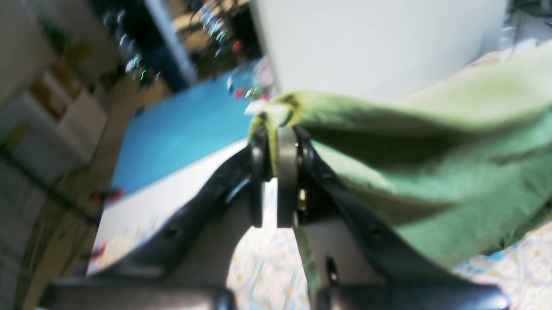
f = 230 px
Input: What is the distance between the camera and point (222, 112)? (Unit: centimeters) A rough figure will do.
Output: 98 centimeters
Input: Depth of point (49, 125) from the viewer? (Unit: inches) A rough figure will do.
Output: 82 inches
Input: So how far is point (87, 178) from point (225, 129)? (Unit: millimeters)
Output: 2046 millimeters
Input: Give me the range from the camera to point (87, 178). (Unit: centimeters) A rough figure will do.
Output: 215 centimeters
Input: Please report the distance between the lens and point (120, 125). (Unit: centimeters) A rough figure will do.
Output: 277 centimeters
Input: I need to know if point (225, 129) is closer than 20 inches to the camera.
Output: No
